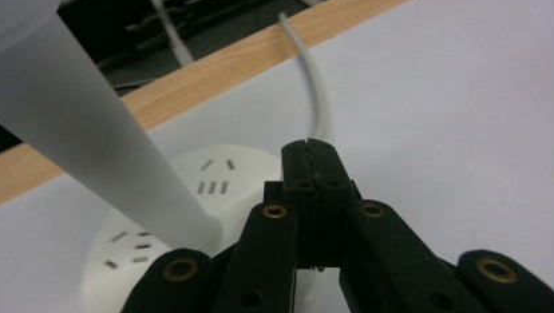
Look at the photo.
### Find the distance between the frosted stem at (87,135) and the camera. Report lengths in centimeters.
Roughly 6.9cm

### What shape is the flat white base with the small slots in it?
Round

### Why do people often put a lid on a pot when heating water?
A lid keeps the heat in, so the water boils sooner.

### How far off is the spot at (495,249) from whoever took this picture? Report lengths in centimeters.
Roughly 13.4cm

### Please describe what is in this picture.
A black gripper is held over a white surface with a wooden edge, next to a white slotted base with a pale upright stem and a white cord.

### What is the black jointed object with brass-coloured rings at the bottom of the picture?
It is a gripper with its jaws close together.

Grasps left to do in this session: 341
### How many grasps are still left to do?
There are 341 grasps left to do.

